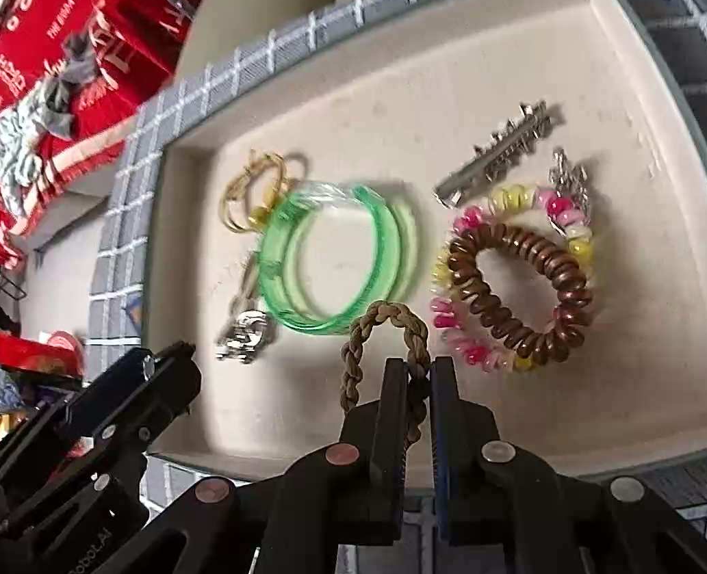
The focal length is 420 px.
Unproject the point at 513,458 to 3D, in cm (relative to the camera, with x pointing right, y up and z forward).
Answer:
(2.9, -3.3, 7.2)

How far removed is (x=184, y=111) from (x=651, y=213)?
0.365 metres

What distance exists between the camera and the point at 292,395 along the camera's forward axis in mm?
202

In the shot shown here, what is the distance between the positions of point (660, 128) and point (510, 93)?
0.070 m

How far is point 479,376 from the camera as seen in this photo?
0.506 ft

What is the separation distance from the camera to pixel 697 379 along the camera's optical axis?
10.9 centimetres

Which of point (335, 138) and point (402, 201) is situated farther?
point (335, 138)

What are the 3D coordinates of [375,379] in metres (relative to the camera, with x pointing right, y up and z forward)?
(0.009, -0.040, 0.178)

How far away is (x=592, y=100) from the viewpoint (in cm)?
14.6

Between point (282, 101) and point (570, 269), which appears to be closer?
point (570, 269)

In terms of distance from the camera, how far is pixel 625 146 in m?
0.136

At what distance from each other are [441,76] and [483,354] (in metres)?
0.137

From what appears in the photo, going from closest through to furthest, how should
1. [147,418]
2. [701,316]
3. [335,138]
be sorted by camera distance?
[701,316]
[147,418]
[335,138]

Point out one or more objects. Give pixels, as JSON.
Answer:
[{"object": "green bangle", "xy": [337, 270]}, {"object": "braided brown bracelet", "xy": [384, 325]}]

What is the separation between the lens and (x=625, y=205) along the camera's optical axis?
5.27 inches

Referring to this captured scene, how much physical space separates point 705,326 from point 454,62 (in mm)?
168

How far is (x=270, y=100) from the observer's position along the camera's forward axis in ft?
0.772

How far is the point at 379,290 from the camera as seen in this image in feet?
0.576
